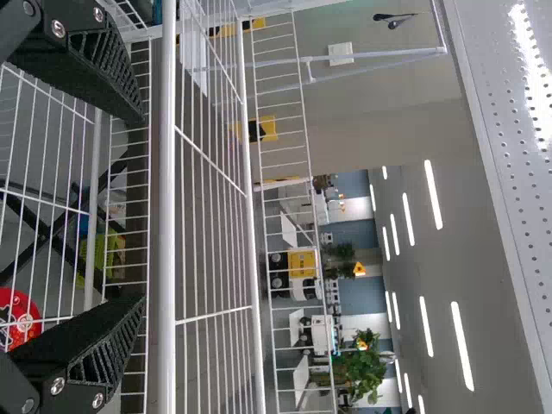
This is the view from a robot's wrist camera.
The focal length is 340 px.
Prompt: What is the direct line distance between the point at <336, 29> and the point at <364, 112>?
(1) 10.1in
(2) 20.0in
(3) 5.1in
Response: (2)

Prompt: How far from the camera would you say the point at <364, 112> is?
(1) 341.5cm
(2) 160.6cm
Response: (2)

